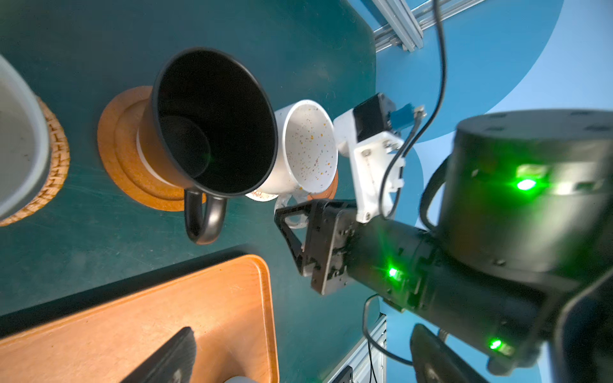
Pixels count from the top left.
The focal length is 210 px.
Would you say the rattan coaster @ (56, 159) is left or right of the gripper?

Left

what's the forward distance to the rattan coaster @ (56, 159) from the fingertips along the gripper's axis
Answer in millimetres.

98 millimetres

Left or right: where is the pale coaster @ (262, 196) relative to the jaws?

Left

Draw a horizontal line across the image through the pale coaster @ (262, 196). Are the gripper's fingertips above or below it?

Below

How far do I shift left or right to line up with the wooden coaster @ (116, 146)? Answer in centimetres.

Left: 15.4 centimetres

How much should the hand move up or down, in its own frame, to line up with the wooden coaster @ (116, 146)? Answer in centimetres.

Up: 5.2 centimetres

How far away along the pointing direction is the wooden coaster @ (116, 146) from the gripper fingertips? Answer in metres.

0.123 metres

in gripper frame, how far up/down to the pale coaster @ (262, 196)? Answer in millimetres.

Down: 29 millimetres

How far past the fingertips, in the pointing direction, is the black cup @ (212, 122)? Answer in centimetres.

16.7 centimetres

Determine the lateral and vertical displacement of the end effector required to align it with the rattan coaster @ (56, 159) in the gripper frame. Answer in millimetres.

Left: 179 millimetres and up: 49 millimetres

